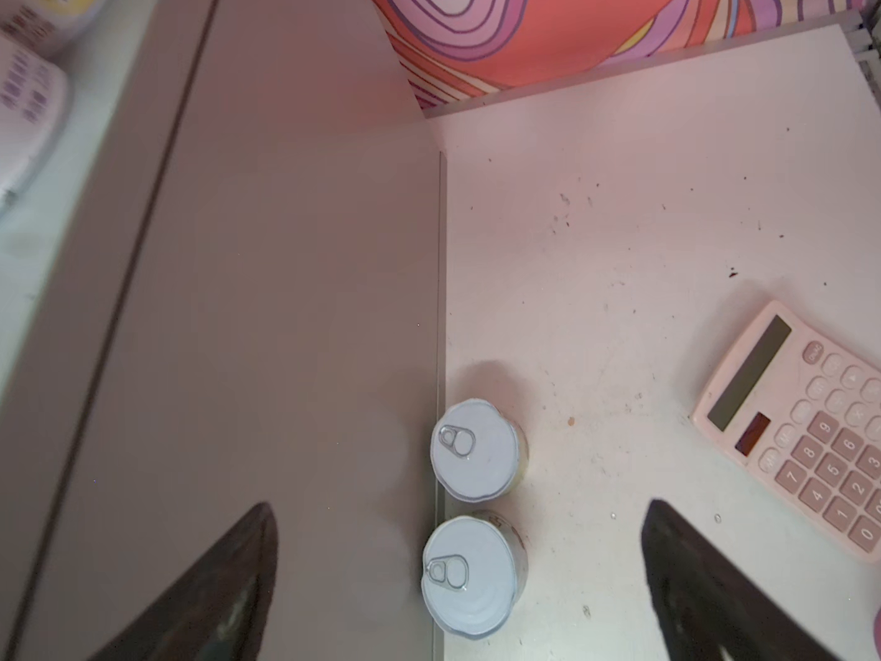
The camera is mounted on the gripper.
How much left-right adjustment before the fingers are lined up with the pink calculator at (822, 431)?
=> 0.280 m to the right
Give me the depth of the pink calculator at (822, 431).
=> 0.312 m
